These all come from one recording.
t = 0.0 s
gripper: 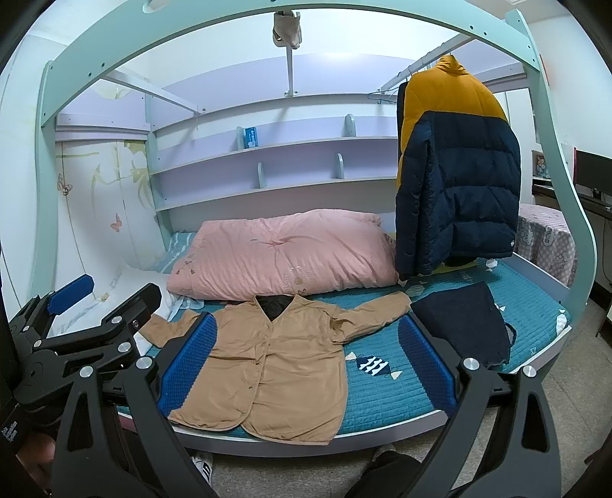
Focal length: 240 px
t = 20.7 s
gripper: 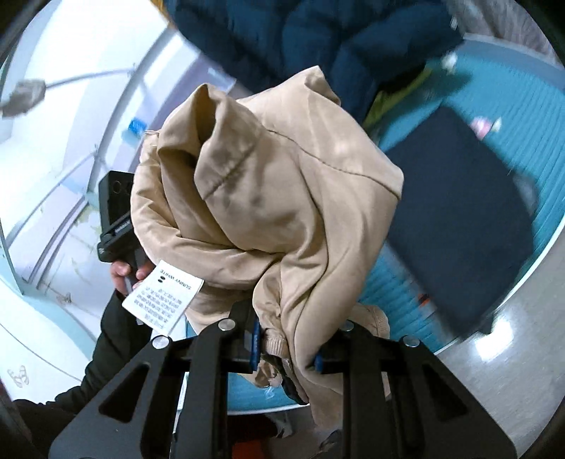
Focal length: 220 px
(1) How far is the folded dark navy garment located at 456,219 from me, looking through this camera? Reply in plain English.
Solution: In camera coordinates, the folded dark navy garment located at 456,219 has a depth of 228 mm.
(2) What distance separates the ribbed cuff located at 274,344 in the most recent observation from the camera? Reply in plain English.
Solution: The camera is separated from the ribbed cuff located at 274,344 in the most recent observation by 77 mm.
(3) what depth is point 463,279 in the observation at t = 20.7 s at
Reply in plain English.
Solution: The range from the camera to point 463,279 in the observation at t = 20.7 s is 199 mm.
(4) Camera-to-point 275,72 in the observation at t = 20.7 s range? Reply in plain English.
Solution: Measured from the camera, point 275,72 in the observation at t = 20.7 s is 321 mm away.
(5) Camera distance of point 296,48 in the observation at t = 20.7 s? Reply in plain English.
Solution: Point 296,48 in the observation at t = 20.7 s has a depth from the camera of 287 mm.
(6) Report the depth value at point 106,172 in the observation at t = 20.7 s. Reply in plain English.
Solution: The scene depth at point 106,172 in the observation at t = 20.7 s is 1054 mm.
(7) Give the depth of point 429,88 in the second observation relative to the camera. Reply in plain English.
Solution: Point 429,88 in the second observation appears at a camera distance of 458 mm.
